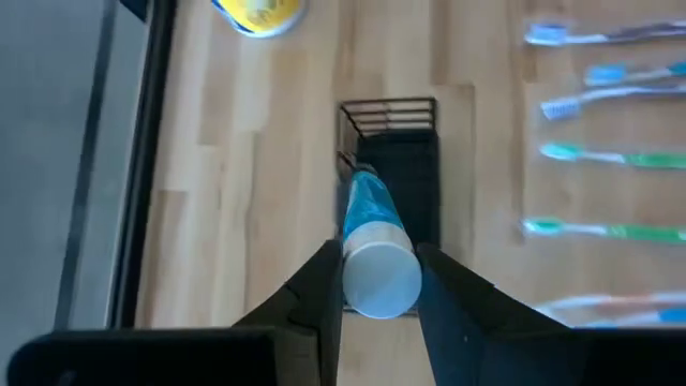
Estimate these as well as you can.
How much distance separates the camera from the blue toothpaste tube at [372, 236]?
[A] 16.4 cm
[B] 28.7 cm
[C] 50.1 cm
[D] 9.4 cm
[D] 9.4 cm
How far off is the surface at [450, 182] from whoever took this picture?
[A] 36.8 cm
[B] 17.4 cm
[A] 36.8 cm
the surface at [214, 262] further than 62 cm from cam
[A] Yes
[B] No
[B] No
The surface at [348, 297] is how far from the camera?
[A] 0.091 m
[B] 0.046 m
[A] 0.091 m
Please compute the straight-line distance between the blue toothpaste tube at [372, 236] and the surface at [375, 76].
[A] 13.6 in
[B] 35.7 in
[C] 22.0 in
[A] 13.6 in
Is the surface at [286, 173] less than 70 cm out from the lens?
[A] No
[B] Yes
[B] Yes
